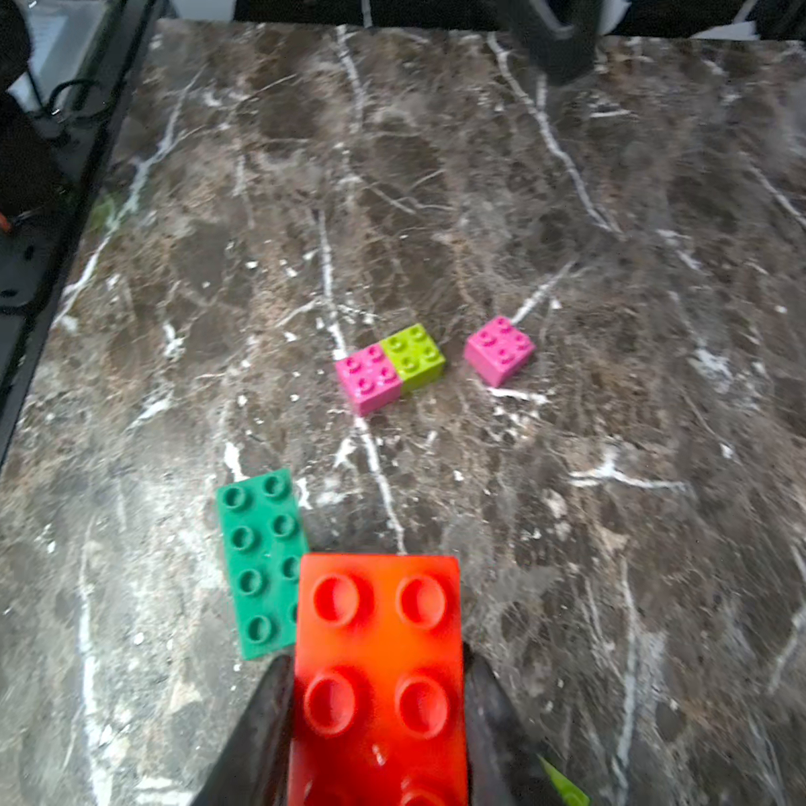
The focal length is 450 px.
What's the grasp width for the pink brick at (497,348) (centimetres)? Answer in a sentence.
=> Side to side, the width of the pink brick at (497,348) is about 3.6 centimetres.
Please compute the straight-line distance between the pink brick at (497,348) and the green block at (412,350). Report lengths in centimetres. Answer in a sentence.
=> The real-world distance between the pink brick at (497,348) and the green block at (412,350) is approximately 5.6 centimetres.
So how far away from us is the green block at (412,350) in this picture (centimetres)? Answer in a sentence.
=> From the lens, the green block at (412,350) is about 29.1 centimetres away.
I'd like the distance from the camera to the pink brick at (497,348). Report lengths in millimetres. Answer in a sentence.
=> In camera coordinates, the pink brick at (497,348) has a depth of 294 millimetres.
